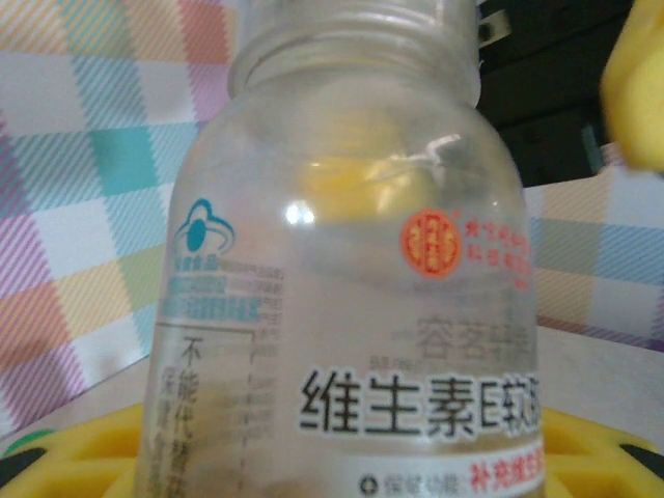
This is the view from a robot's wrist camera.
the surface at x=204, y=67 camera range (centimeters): 66.9
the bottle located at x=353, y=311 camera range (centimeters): 4.8
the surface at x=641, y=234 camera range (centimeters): 59.9
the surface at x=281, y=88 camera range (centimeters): 6.1
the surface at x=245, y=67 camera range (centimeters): 6.7
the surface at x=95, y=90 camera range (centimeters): 53.0
